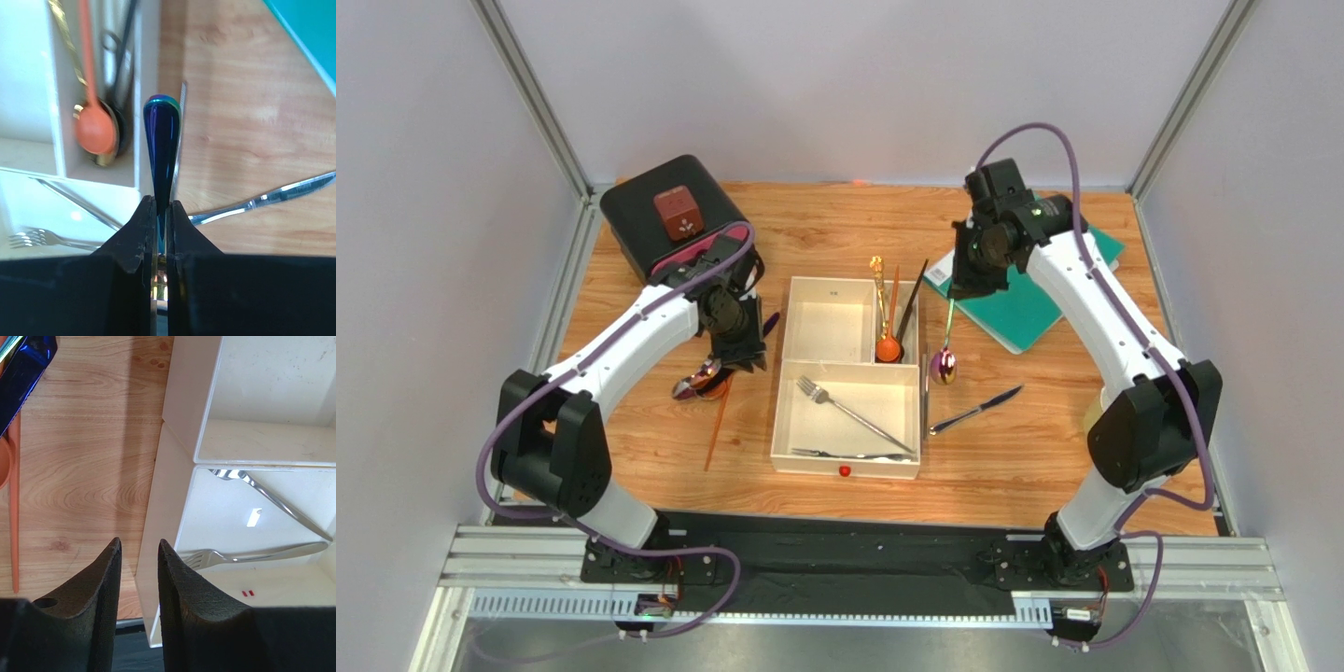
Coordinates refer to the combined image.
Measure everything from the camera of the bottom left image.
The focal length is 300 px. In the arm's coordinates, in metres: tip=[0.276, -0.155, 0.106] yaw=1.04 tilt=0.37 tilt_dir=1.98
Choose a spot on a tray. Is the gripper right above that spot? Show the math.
Tray: at (153, 518)
Where the gripper would land: (111, 462)
Error right in the picture: about 0.028 m
Error up in the picture: about -0.042 m
Picture right, in the arm's axes = (cos(yaw), sin(yaw)) = (cos(1.04), sin(1.04)) = (0.506, 0.862)
Picture up, in the arm's axes = (-sin(yaw), cos(yaw)) = (-0.862, 0.506)
Move = error right * picture right + error up * picture up = 0.028 * (0.506, 0.862) + (-0.042) * (-0.862, 0.506) = (0.050, 0.003) m
New position = tip + move = (0.276, -0.155) + (0.050, 0.003) = (0.326, -0.152) m
Length of the move = sqrt(0.050^2 + 0.003^2) = 0.050 m
Lined up (within 0.02 m)? 0.050 >= 0.02, so no
